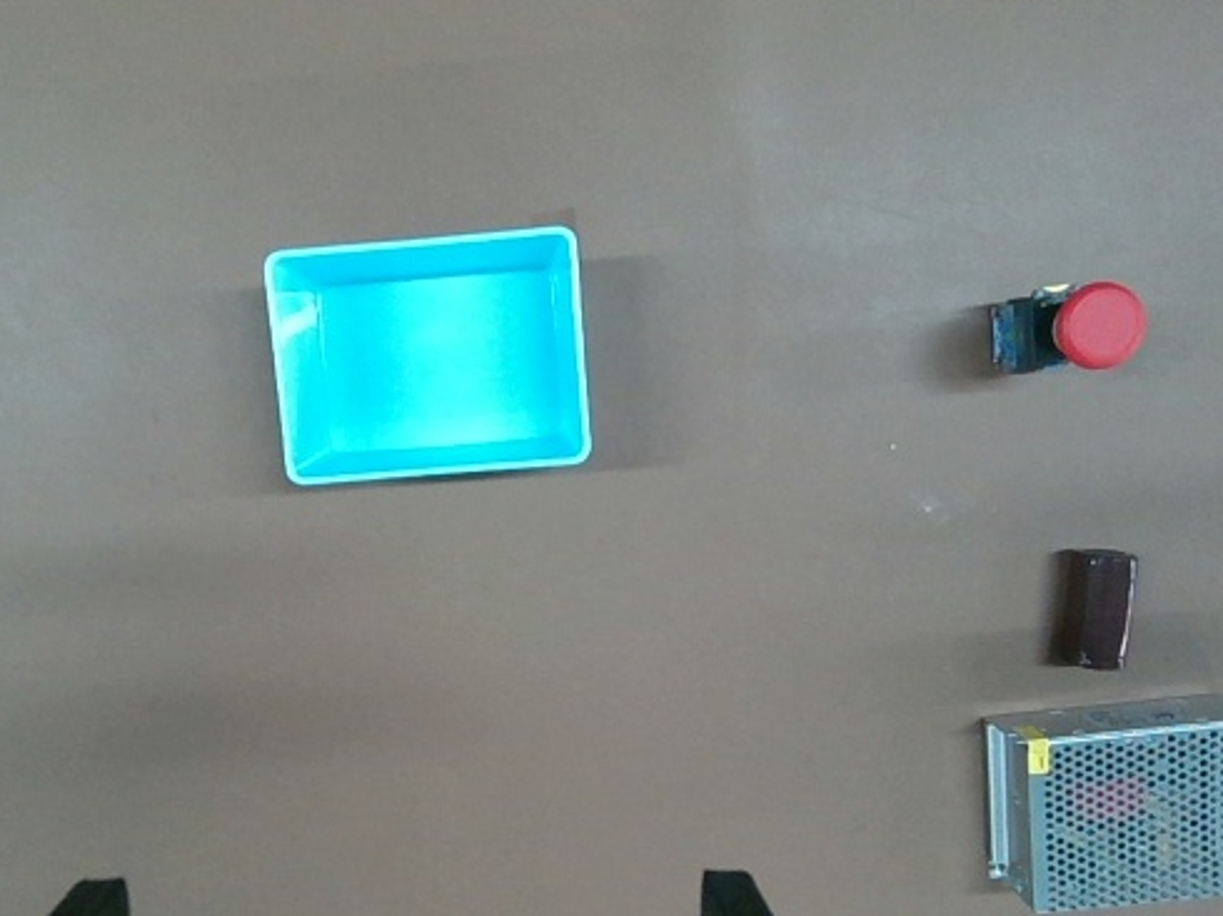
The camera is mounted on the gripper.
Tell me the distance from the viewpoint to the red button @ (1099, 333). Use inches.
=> 17.0 inches.
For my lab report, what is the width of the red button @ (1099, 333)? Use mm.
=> 39 millimeters.
